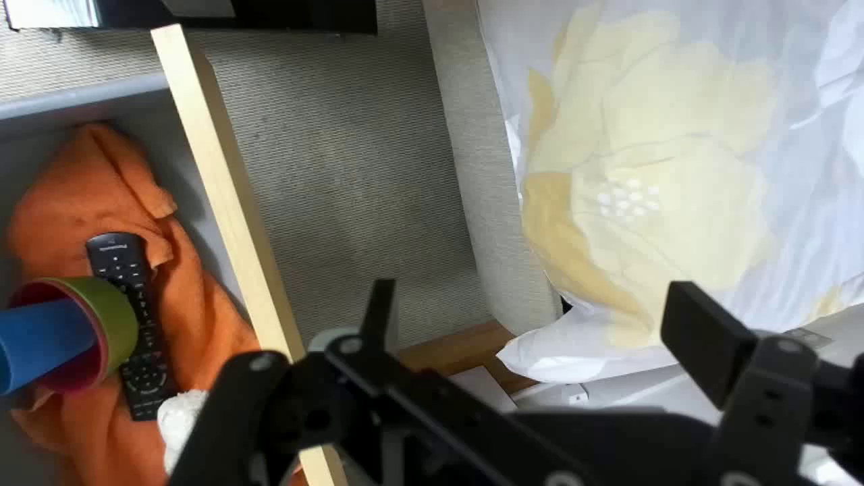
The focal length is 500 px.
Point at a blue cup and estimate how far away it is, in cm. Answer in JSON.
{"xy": [46, 329], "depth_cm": 46.1}
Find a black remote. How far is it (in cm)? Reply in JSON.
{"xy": [115, 248], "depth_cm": 51.9}
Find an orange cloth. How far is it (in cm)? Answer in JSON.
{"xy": [94, 196], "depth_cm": 50.3}
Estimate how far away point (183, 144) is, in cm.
55.3
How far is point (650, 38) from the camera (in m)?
0.539
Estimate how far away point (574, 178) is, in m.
0.636
